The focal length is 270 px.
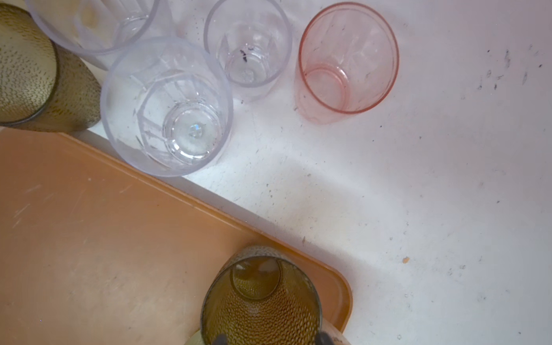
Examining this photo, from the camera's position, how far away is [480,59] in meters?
0.29

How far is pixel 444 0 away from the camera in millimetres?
293

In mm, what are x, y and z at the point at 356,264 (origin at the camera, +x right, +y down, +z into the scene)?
(82, 89, 269)

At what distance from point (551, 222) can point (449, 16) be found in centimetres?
23.3

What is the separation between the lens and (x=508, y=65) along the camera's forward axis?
0.30 meters

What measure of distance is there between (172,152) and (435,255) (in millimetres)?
285

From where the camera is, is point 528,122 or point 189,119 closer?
point 189,119

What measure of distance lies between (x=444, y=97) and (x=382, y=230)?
14.4cm

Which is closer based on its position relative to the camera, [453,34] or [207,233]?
[207,233]

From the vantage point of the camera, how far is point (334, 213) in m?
0.27

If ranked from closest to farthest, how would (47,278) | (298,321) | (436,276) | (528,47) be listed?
(298,321)
(47,278)
(436,276)
(528,47)

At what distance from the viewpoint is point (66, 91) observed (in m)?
0.18

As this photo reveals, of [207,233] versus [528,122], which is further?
[528,122]

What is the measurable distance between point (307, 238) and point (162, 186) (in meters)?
0.15

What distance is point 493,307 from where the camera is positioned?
281mm

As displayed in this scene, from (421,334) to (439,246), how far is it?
0.09 metres

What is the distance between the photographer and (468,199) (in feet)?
0.93

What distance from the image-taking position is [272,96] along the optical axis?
0.887ft

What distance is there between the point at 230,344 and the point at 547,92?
0.39 m

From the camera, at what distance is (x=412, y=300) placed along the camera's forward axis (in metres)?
0.27

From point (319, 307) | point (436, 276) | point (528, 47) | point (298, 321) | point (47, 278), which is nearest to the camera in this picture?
point (319, 307)

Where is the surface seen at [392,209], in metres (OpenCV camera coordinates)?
(0.119, 0.037, 0.276)

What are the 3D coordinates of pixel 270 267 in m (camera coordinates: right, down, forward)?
(-0.007, 0.089, 0.256)
